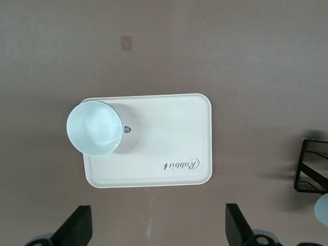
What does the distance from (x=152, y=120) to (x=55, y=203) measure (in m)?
0.330

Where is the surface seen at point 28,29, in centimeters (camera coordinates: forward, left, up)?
(50.7, 29.8, 20.6)

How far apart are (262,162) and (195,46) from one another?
31.8 centimetres

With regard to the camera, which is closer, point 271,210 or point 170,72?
point 170,72

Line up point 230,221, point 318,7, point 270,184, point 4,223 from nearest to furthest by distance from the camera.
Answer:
point 230,221
point 318,7
point 270,184
point 4,223

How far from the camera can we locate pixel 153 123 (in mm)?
531

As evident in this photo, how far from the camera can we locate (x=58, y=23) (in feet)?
1.643

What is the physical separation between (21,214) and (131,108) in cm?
40.2

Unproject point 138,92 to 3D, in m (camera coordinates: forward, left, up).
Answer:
(0.520, 0.056, 0.069)

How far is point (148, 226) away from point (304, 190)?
400mm

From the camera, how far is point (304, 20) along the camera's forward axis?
0.472 m

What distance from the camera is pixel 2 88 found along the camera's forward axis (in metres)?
0.535

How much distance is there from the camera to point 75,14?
1.625 feet

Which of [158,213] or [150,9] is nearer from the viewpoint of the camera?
[150,9]

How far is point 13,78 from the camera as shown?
530 mm

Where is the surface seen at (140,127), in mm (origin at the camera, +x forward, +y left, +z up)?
(535, 55, -11)

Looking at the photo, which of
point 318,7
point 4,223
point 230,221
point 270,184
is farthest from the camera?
point 4,223

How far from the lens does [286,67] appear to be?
1.617 ft

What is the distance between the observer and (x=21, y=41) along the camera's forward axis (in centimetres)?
51.3

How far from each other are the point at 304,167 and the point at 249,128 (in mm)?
155

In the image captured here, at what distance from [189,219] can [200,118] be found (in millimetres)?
263

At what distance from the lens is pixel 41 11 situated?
498 mm

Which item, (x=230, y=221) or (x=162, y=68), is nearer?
(x=230, y=221)
